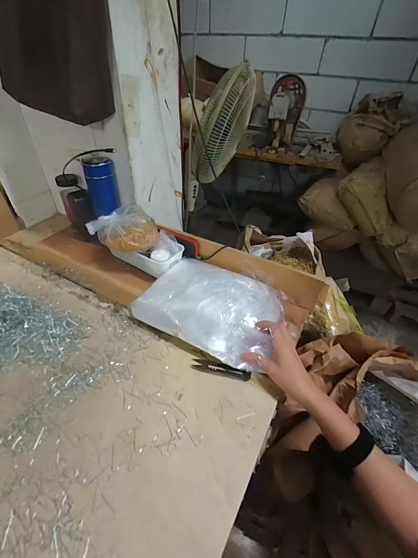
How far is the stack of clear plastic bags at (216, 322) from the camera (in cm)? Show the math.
Endpoints: (144, 292), (270, 354)
Actual span ≈ 27.7 cm
Apparent span = √((270 - 144)² + (354 - 292)²) = 140 px
Focal length ≈ 270 px
Depth = focal length · actual span / apparent span = 270 · 27.7 / 140 = 53.4 cm
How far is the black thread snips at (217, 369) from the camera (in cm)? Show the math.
Endpoints: (191, 364), (251, 378)
Actual span ≈ 10.8 cm
Apparent span = √((251 - 191)² + (378 - 364)²) = 62 px
Depth = focal length · actual span / apparent span = 270 · 10.8 / 62 = 47.0 cm
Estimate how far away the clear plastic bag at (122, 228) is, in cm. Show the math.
Endpoints: (85, 227), (157, 227)
Actual span ≈ 16.5 cm
Apparent span = 157 - 85 = 72 px
Depth = focal length · actual span / apparent span = 270 · 16.5 / 72 = 61.9 cm
